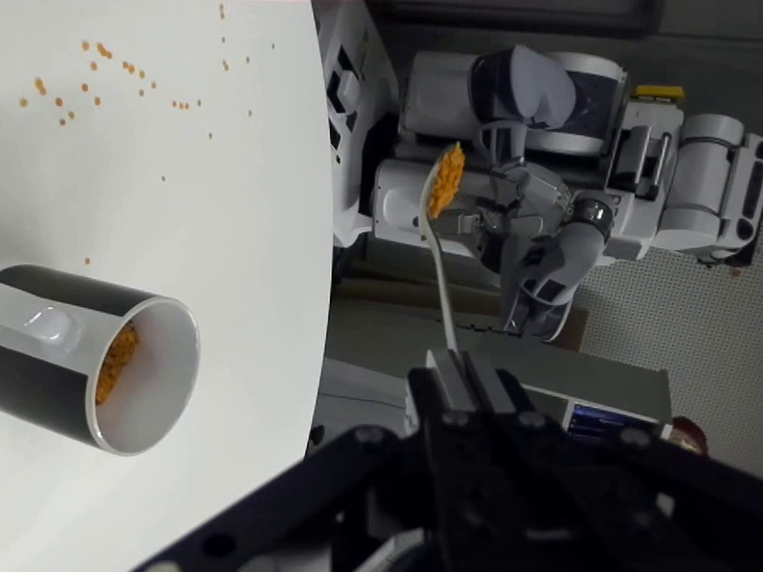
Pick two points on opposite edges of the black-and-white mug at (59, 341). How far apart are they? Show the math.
Physical span ≈ 8.0 cm
Edge pixels: (39, 425), (76, 276)
Span in the image = sqrt((76 - 39)^2 + (425 - 276)^2) = 154 px
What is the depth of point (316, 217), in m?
0.724
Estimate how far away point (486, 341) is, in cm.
264.6
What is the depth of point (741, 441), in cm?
259.6
